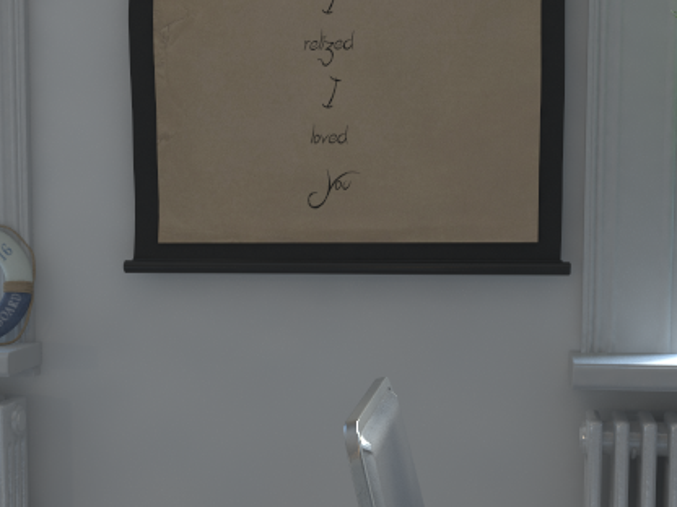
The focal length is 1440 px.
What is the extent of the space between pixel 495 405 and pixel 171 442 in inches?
23.5

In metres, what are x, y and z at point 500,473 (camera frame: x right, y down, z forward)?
(0.29, 0.39, 2.59)

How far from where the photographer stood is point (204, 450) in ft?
8.71

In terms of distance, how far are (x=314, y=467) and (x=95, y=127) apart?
745mm

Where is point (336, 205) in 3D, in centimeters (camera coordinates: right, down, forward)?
(-1, -8, 257)

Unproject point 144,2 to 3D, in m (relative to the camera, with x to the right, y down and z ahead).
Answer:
(-0.35, -0.45, 2.58)

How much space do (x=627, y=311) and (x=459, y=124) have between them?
1.41 feet

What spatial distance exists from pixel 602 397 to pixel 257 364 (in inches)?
24.1

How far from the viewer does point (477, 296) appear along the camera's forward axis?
102 inches

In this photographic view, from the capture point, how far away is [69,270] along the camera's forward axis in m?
2.67

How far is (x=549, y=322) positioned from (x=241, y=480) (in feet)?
2.05

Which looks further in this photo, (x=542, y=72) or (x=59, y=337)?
(x=59, y=337)

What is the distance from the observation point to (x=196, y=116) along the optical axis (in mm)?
2589

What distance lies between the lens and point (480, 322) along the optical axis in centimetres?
258

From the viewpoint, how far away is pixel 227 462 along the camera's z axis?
2.65m

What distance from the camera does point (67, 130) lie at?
266 cm

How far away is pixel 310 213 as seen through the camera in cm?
258

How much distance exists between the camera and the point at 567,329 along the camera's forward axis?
2.57 m

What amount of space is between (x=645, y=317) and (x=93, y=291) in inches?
38.9
